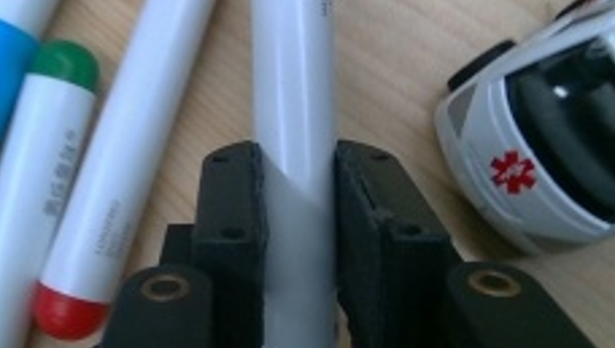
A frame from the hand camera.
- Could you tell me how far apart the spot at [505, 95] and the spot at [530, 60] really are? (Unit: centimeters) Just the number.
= 0.7
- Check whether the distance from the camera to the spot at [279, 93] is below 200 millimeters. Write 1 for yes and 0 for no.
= 1
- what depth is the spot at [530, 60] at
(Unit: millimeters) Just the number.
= 106
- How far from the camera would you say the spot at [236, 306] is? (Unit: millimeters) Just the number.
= 74
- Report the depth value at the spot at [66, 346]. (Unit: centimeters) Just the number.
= 11.1
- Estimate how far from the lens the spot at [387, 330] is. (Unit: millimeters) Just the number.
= 77
